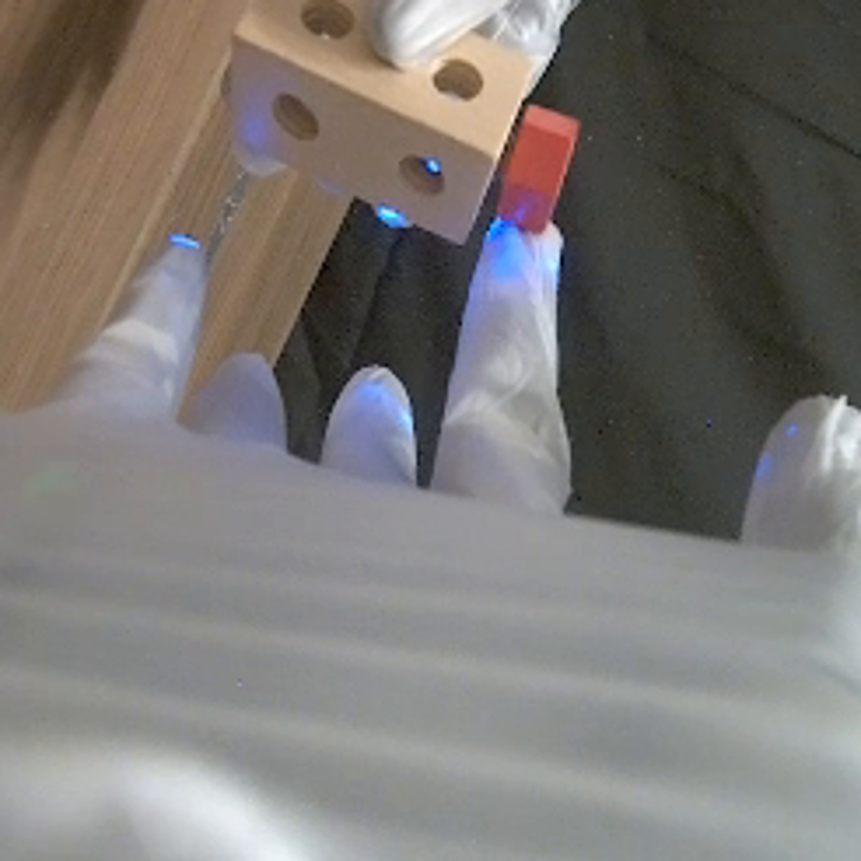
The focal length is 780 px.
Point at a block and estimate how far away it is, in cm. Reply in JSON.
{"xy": [362, 120], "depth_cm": 16.9}
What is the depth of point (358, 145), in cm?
16.9
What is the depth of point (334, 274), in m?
0.72
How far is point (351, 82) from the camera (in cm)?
16.8
